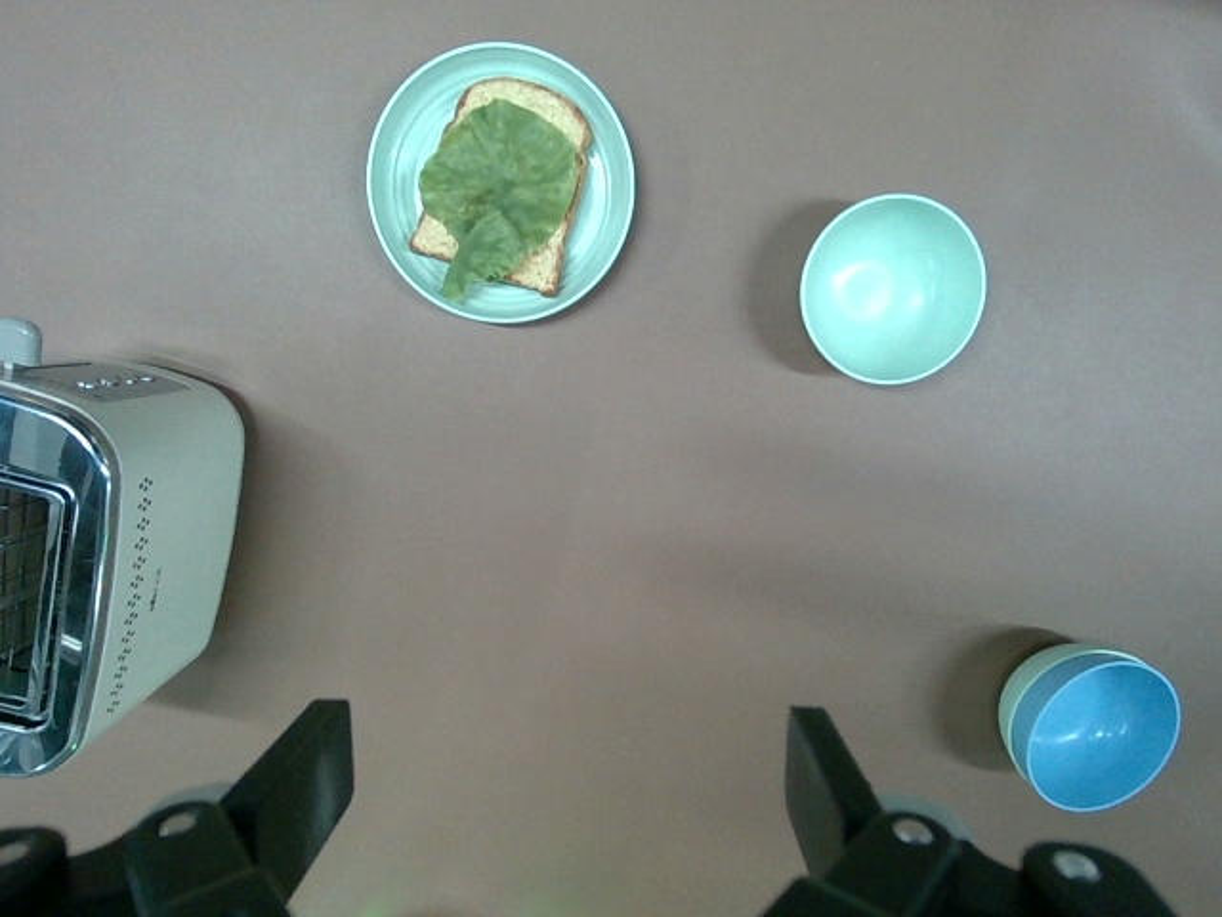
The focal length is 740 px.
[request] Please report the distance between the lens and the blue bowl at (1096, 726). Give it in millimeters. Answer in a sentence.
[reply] The estimated depth of the blue bowl at (1096, 726) from the camera is 626 mm.
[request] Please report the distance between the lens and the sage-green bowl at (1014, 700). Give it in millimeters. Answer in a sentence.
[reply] The estimated depth of the sage-green bowl at (1014, 700) from the camera is 600 mm.
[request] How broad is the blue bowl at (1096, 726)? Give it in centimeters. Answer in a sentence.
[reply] From the image, the width of the blue bowl at (1096, 726) is estimated at 13.4 cm.
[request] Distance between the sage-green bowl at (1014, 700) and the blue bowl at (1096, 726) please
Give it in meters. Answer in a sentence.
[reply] Between the sage-green bowl at (1014, 700) and the blue bowl at (1096, 726), the distance is 0.094 m.
